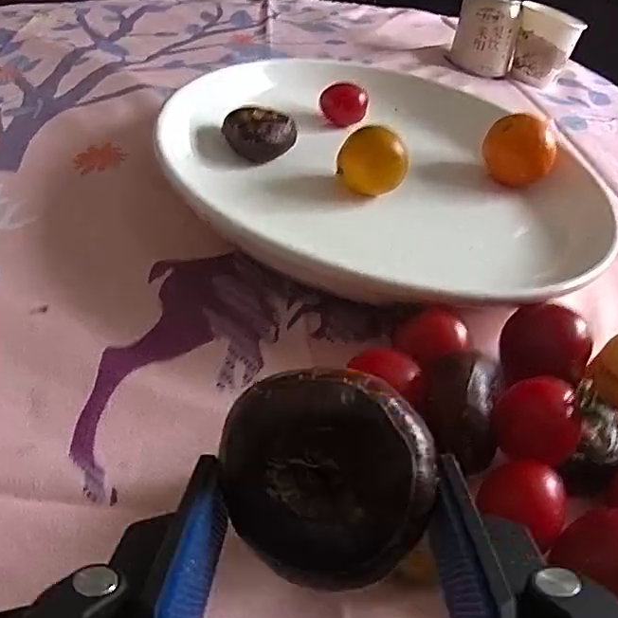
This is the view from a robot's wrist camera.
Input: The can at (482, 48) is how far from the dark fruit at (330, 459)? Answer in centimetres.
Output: 55.7 centimetres.
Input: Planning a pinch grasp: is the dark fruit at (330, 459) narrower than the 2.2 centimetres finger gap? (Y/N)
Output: N.
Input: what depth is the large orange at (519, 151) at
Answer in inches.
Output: 12.8 inches.
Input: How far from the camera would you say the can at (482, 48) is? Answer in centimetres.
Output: 53.7 centimetres.
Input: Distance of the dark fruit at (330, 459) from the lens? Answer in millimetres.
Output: 105 millimetres.
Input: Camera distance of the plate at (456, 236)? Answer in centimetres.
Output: 30.0 centimetres.
